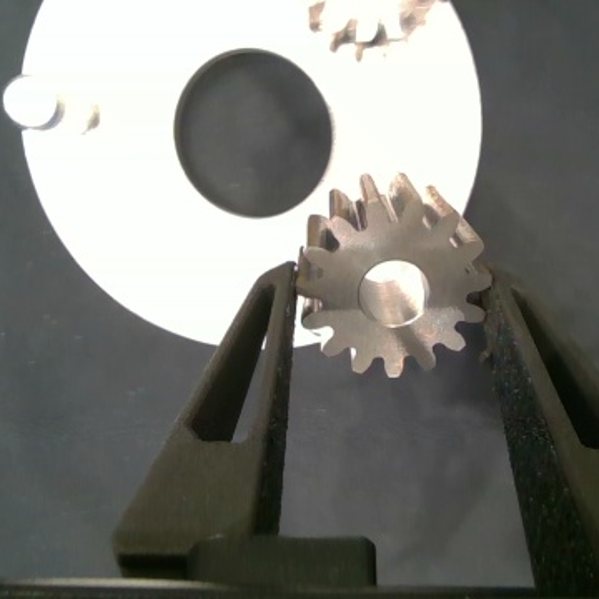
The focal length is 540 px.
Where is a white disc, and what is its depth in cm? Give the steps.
Position in the image: (127, 198)
Endpoints: (30, 172), (475, 172)
Apparent size = 475 − 30 = 445 px
Real size ≈ 13.5 cm
Distance from the camera = focal length × real size ÷ apparent size = 540 × 13.5 ÷ 445 = 16.4 cm
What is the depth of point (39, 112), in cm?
13.8
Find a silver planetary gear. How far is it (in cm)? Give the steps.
Position in the image: (391, 300)
Endpoints: (301, 256), (473, 293)
Apparent size = √((473 − 301)² + (293 − 256)²) = 176 px
Real size ≈ 3.7 cm
Distance from the camera = focal length × real size ÷ apparent size = 540 × 3.7 ÷ 176 = 11.4 cm
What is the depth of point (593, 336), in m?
0.194
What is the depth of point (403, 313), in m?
0.115
